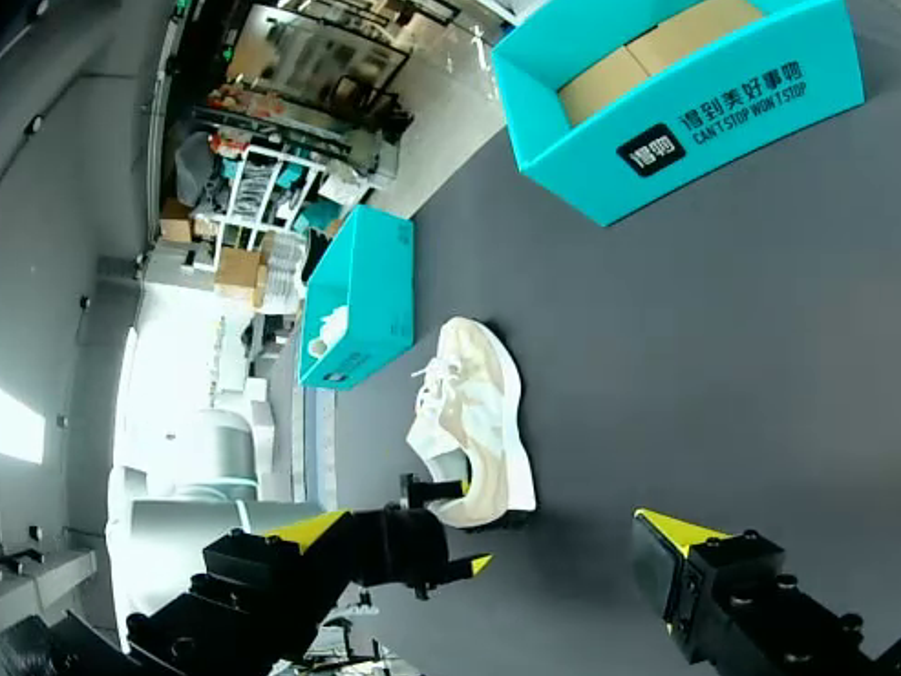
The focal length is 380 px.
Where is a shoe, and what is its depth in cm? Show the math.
Position in the image: (479, 410)
Edges: (410, 429), (517, 415)
Apparent size = sqrt((517 - 410)^2 + (429 - 415)^2) = 108 px
Actual size: about 13.1 cm
Depth = focal length * actual size / apparent size = 380 * 13.1 / 108 = 46.1 cm
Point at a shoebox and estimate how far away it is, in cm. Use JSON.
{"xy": [671, 130], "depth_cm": 26.6}
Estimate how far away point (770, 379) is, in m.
0.266
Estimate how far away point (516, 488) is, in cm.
44.3
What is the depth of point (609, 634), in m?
0.340
